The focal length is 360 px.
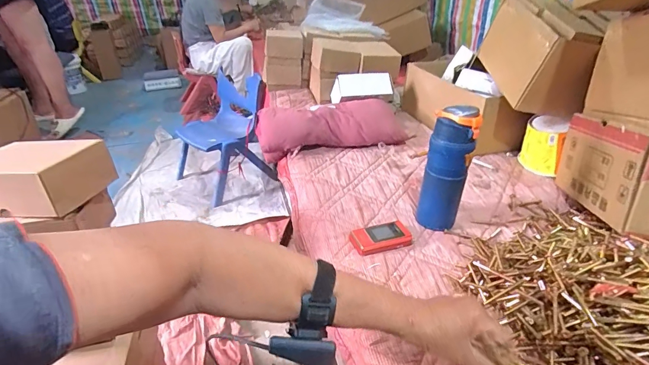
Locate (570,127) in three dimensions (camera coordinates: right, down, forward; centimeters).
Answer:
(52.9, -11.9, 78.3)

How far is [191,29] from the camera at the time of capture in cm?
206.2

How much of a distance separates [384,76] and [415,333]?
33.20 inches

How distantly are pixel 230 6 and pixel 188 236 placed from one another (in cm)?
258.8

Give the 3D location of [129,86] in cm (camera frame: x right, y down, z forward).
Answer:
(-136.0, -67.3, 254.5)

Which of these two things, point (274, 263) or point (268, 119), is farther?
point (268, 119)

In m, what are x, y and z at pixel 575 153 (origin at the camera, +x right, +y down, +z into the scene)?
(0.528, -0.060, 0.765)

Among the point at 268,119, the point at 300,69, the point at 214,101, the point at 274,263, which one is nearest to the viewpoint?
the point at 274,263

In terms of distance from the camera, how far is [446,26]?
1.746 metres

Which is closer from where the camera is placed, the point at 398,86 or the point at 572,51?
the point at 572,51

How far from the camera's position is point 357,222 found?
696mm

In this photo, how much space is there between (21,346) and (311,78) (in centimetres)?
115.0

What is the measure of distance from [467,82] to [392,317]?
0.772m

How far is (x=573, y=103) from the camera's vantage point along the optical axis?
0.802 meters

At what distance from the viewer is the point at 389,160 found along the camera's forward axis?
2.994 feet

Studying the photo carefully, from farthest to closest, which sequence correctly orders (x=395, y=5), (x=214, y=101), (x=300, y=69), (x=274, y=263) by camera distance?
(x=214, y=101), (x=395, y=5), (x=300, y=69), (x=274, y=263)

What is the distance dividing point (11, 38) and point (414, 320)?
2.296 meters

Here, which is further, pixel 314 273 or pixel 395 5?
pixel 395 5

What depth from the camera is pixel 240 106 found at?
162.8 cm

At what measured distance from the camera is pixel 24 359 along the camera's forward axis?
0.686 ft

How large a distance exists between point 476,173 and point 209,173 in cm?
122.0

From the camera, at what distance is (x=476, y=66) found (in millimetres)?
1004

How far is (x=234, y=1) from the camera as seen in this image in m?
2.430
